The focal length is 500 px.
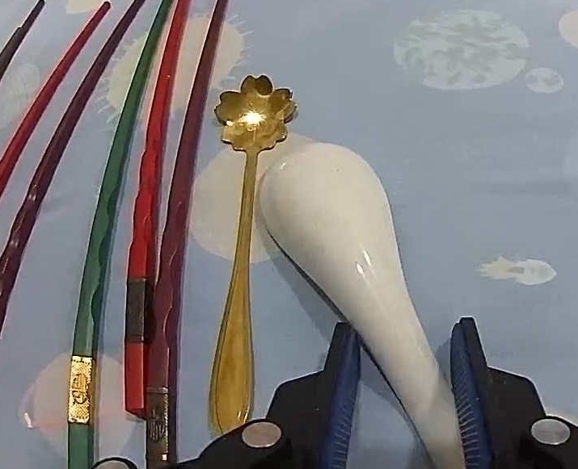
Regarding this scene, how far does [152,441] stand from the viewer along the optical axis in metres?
0.126

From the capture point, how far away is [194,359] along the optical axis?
0.452 feet

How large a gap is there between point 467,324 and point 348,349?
28mm

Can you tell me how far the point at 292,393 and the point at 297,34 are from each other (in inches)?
5.97

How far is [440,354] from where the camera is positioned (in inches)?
4.77

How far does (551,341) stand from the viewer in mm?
114

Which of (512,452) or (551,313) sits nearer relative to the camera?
(512,452)

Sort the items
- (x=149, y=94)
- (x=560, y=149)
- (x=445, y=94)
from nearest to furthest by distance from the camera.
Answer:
(x=560, y=149) < (x=445, y=94) < (x=149, y=94)

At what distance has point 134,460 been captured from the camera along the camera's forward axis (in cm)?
12.6

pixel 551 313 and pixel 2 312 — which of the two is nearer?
pixel 551 313

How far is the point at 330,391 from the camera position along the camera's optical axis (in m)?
0.094

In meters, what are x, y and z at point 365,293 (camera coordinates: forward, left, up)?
(0.122, -0.019, -0.015)

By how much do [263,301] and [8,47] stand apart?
22.8cm

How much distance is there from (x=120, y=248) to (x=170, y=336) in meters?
0.038

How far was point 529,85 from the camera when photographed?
6.17 inches

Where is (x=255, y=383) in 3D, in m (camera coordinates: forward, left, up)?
(0.130, 0.010, -0.039)

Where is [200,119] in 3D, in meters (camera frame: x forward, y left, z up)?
(0.181, 0.034, 0.042)

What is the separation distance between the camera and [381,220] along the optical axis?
132 millimetres

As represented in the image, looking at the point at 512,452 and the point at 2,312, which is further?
the point at 2,312

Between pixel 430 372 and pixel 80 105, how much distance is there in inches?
6.96

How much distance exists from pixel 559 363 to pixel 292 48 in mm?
152

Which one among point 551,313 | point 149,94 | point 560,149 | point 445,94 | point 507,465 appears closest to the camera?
point 507,465

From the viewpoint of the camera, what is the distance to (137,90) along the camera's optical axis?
0.197 metres
